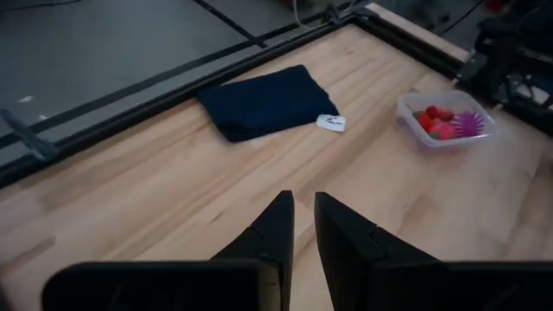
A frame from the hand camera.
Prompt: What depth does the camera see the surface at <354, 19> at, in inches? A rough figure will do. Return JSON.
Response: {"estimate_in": 31}

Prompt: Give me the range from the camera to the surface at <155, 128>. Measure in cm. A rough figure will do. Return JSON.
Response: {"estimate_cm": 44}

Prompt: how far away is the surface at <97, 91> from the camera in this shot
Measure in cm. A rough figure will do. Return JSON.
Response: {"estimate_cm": 161}

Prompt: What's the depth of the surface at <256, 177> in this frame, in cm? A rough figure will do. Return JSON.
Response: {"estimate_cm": 42}

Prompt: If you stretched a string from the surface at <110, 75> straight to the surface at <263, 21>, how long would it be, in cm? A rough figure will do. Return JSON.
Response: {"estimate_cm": 138}

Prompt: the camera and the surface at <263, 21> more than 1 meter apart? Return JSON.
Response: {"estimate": true}

